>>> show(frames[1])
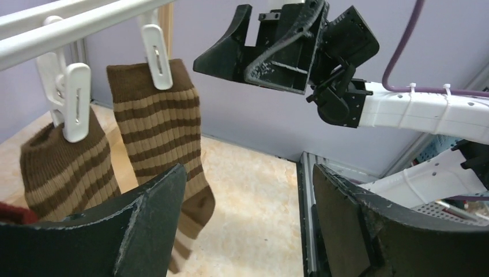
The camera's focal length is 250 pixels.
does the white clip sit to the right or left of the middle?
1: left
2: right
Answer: 1
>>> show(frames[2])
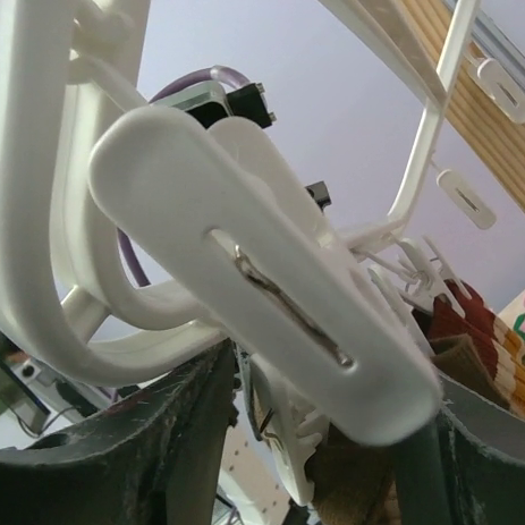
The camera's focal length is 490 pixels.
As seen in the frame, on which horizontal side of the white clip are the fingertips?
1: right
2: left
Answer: 2
